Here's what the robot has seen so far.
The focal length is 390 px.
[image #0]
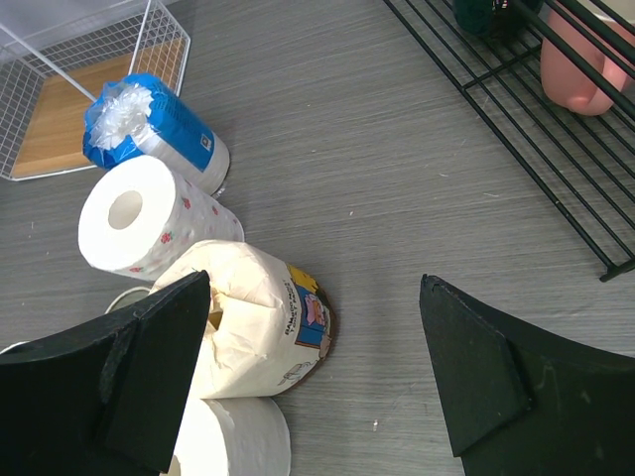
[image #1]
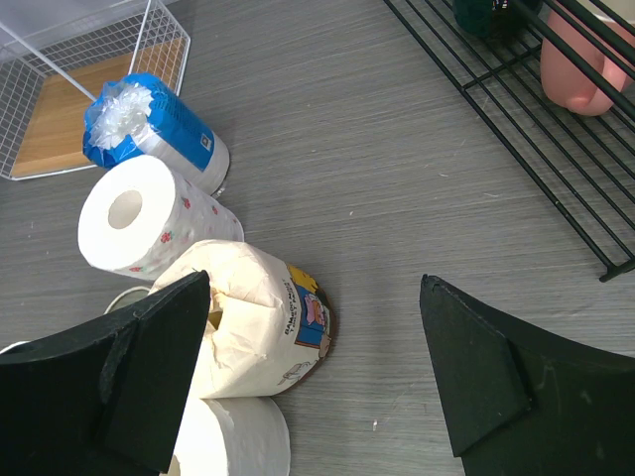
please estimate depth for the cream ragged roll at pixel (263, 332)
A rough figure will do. 26 cm
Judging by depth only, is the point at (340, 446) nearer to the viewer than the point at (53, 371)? No
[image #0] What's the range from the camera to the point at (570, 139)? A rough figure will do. 34 cm
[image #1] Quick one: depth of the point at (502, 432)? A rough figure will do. 8 cm
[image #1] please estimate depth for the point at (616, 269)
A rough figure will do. 29 cm
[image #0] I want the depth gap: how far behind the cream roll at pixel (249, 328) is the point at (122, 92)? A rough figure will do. 13 cm
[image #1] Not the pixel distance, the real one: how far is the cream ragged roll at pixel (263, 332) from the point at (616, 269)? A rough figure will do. 27 cm
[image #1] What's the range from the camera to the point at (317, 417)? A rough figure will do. 34 cm
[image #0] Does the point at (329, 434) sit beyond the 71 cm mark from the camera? No
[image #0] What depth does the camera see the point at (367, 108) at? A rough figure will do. 42 cm
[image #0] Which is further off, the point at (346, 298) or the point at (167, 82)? The point at (167, 82)
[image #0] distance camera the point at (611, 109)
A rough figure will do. 33 cm
